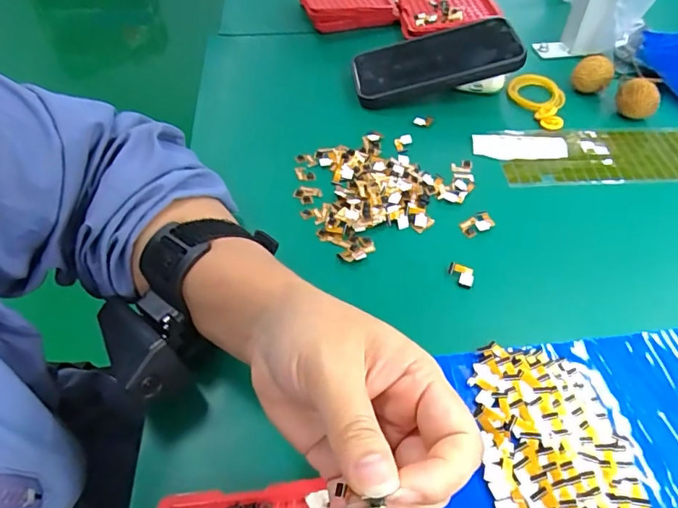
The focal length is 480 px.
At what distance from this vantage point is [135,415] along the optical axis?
37.0 cm

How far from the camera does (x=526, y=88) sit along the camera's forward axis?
477mm

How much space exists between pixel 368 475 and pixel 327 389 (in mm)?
34

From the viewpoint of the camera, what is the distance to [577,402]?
0.27 m

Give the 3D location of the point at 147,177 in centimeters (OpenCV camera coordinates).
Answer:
(-11.0, -4.4, 28.0)

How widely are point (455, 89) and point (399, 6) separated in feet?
0.49

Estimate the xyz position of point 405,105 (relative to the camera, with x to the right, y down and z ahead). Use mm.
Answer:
(62, -139, 445)

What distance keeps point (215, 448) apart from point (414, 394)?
0.13 meters

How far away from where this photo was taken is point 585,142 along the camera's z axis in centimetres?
43.3

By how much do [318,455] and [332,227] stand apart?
178mm

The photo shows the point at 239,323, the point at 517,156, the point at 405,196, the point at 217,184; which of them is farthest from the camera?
the point at 517,156

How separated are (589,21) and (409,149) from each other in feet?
0.84

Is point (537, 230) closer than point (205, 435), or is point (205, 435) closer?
point (205, 435)

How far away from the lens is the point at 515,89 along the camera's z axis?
473 millimetres

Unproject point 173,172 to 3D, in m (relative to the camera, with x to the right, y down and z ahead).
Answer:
(-0.098, -0.049, 0.289)

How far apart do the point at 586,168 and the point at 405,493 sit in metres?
0.35

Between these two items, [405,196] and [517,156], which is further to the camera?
[517,156]

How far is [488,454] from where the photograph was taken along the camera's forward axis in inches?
10.00

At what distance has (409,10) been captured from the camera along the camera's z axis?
21.23 inches

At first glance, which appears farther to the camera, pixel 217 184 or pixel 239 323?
pixel 217 184

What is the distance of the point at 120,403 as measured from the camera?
0.37 meters

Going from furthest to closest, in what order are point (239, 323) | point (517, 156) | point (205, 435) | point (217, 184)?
1. point (517, 156)
2. point (217, 184)
3. point (205, 435)
4. point (239, 323)

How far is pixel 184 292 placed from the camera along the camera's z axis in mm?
252
